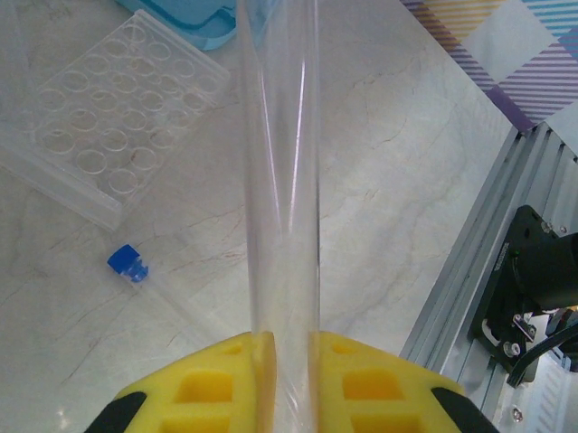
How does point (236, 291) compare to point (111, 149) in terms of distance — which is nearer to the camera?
point (111, 149)

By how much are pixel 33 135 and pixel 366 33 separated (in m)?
0.372

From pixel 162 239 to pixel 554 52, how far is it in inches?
22.90

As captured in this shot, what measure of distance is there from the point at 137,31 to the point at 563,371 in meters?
0.473

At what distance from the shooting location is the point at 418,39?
47.4 centimetres

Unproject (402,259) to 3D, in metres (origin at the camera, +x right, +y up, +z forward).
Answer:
(0.098, -0.038, 0.307)

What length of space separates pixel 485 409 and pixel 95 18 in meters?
0.430

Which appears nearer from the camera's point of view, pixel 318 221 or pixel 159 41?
pixel 159 41

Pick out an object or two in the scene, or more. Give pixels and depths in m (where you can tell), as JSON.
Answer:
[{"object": "blue cap", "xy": [125, 259], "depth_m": 0.199}, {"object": "clear plastic well plate", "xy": [108, 117]}, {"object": "aluminium rail", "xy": [469, 297], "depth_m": 0.327}]

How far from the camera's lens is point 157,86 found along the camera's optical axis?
22.6cm

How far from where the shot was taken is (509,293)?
1.101ft

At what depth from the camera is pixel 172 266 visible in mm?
219

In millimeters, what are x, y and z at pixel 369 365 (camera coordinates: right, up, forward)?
(16, -30, 71)

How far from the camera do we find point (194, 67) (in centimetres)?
24.1

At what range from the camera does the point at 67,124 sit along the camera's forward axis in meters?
0.191

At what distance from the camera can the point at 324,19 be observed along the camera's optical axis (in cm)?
39.2

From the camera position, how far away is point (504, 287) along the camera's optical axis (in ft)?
1.100

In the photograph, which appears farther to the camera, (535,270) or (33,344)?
(535,270)
